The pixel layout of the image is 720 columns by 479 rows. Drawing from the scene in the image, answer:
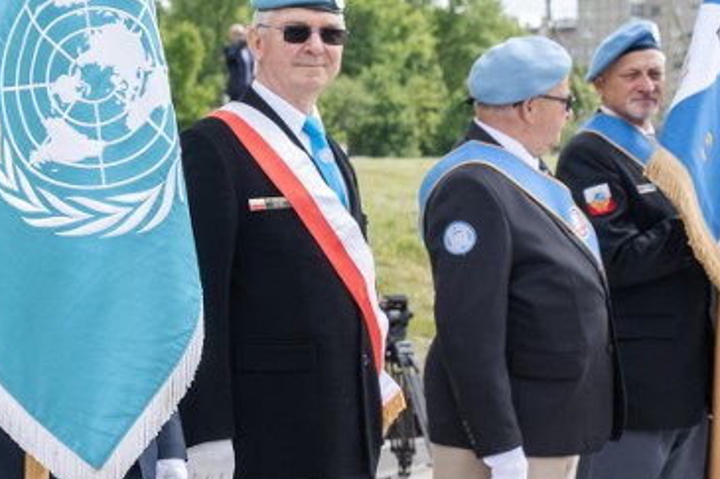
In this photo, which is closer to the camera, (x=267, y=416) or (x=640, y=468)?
(x=267, y=416)

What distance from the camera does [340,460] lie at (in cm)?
466

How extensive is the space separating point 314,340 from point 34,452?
118 centimetres

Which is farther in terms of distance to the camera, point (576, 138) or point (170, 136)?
point (576, 138)

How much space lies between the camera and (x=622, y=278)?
6073mm

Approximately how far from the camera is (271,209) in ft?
15.2

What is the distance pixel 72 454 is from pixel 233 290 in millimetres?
1066

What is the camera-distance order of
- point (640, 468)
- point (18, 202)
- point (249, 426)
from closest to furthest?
point (18, 202)
point (249, 426)
point (640, 468)

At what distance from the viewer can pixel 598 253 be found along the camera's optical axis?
5.51 m

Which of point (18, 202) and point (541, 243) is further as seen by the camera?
point (541, 243)

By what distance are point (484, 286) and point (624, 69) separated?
1.53 m

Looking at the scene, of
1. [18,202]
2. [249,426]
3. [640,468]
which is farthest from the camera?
[640,468]

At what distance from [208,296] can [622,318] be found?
2.02 m

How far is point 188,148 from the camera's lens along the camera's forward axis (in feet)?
15.4

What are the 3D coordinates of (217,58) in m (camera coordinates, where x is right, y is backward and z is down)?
(-5.58, -69.56, -7.15)

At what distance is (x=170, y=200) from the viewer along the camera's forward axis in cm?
390

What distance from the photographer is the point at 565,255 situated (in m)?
5.14

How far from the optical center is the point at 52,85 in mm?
3737

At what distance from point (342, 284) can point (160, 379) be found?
95 cm

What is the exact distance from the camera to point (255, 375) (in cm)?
463

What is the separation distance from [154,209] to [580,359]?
1.72 meters

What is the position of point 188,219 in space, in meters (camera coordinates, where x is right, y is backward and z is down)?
(-0.38, -3.94, -0.04)

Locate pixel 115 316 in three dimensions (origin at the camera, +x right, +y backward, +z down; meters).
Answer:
(-0.53, -3.81, 0.17)
